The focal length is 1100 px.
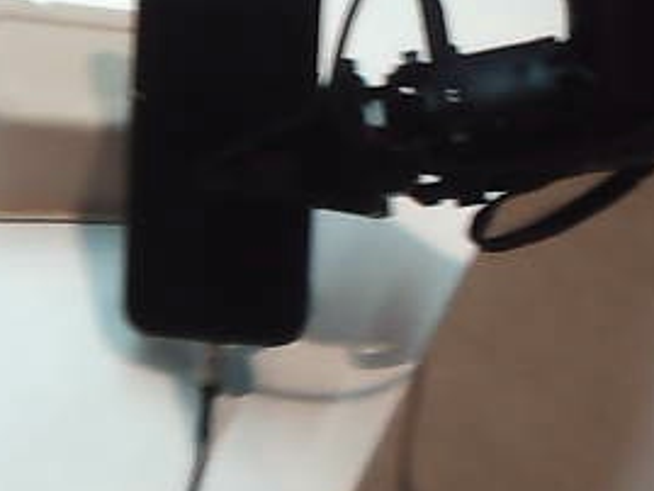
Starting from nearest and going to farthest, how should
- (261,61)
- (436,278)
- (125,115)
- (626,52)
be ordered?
(626,52), (261,61), (125,115), (436,278)

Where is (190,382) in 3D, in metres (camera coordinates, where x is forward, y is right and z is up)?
(0.495, -0.062, -0.062)

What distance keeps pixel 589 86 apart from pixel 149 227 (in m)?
0.19

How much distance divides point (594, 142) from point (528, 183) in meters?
0.03

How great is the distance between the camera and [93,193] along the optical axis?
20.53 inches

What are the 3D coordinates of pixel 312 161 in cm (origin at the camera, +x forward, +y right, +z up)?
(43.9, -0.6, 3.3)

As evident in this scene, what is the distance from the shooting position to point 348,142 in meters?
0.43

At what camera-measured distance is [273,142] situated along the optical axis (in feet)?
1.45

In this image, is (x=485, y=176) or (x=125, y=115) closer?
(x=485, y=176)

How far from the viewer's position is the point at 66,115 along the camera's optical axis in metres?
0.49

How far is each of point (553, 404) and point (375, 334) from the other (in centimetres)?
108.4

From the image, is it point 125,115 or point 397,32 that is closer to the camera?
point 125,115

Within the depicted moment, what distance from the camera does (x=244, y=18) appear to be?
1.489 feet

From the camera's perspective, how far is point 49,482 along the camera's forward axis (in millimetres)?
442

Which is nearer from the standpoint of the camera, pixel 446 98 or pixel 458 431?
pixel 446 98

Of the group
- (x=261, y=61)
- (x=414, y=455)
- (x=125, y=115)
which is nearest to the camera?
(x=261, y=61)

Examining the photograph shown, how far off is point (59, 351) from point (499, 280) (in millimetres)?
1266

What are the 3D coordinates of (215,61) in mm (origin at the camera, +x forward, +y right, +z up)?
(456, -46, 76)

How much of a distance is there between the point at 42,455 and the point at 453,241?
264 mm

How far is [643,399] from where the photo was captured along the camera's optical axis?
64.94 inches

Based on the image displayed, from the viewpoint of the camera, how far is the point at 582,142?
0.43 metres

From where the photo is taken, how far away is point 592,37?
0.41 meters

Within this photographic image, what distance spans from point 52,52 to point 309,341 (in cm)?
18.4
